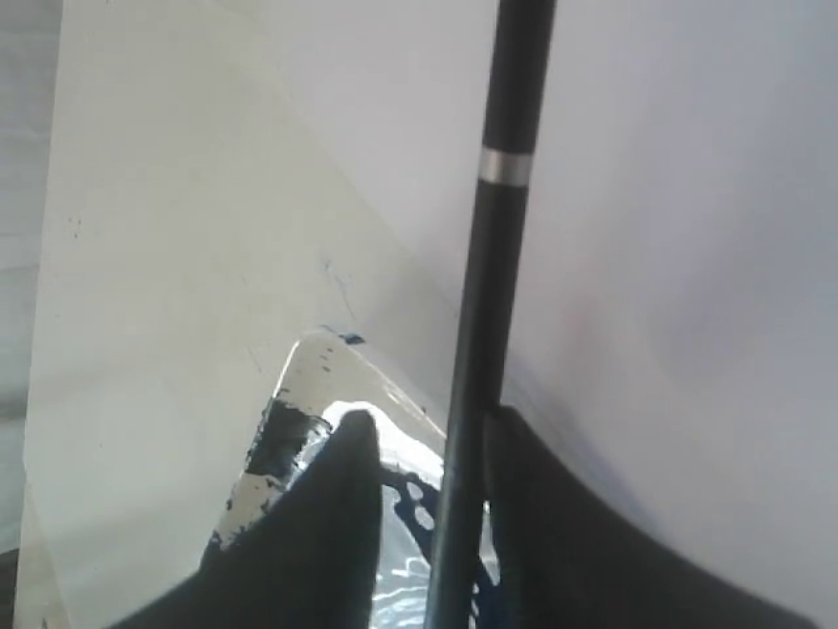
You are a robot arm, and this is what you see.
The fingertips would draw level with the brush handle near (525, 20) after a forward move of 12 mm.
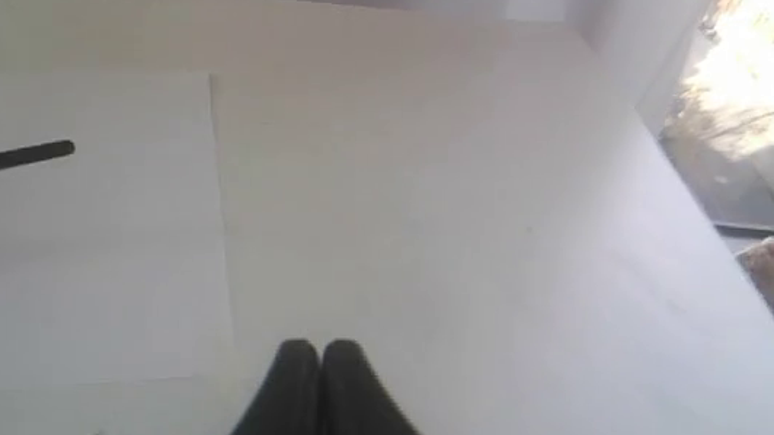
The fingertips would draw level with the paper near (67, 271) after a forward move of 231 mm.
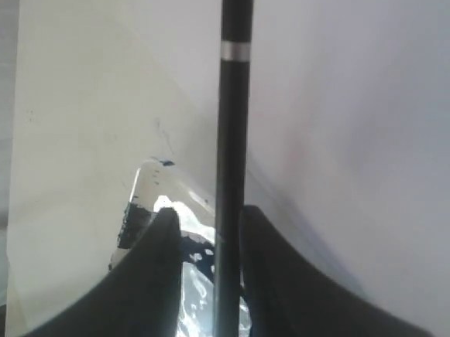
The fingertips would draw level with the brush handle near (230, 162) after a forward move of 15 mm.
